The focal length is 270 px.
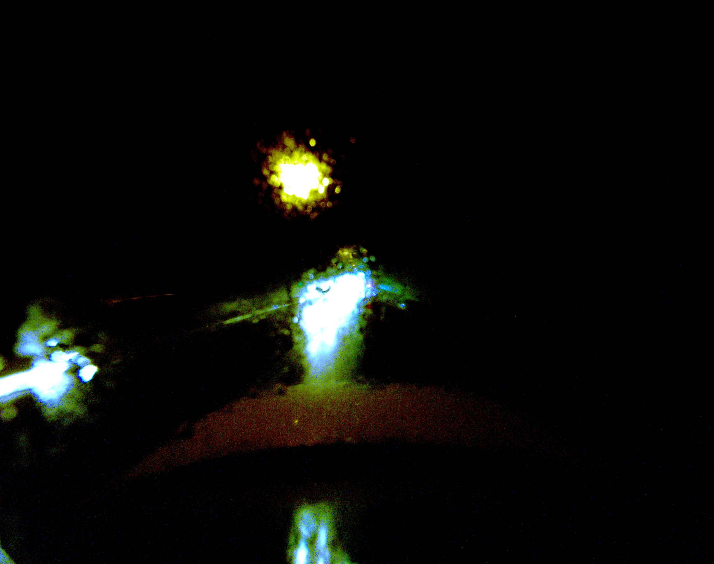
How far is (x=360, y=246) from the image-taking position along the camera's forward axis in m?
27.5

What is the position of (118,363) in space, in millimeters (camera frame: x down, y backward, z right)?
(856, -2803, -2561)

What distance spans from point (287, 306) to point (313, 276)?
460cm

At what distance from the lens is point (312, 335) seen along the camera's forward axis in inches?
301

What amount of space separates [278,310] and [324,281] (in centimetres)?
673

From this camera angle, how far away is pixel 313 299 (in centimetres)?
2138

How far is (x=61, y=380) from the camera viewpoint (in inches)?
96.4

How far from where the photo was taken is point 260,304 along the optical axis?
16.8 meters

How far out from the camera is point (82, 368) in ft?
8.53

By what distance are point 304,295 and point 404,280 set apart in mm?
9214

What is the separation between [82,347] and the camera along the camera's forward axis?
2.67 m

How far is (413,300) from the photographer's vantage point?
18235 mm

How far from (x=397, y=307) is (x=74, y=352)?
14200mm

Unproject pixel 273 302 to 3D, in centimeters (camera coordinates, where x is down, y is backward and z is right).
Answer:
(157, -1889, -626)

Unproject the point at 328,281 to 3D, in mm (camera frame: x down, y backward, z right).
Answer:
(120, -21654, -2726)

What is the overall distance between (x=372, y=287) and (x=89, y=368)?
3739 centimetres

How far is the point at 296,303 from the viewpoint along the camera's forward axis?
1990 cm
